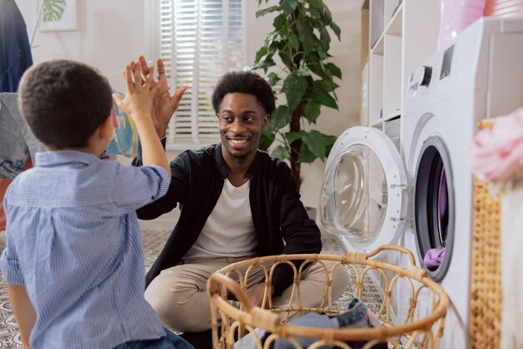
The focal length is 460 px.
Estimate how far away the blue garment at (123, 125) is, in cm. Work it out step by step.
Edges: (115, 101), (107, 154)
True size ≈ 26.6 cm
Size in the image = √((115 - 107)² + (154 - 101)²) = 54 px
Depth = focal length · true size / size in the image = 460 · 26.6 / 54 = 226.6 cm
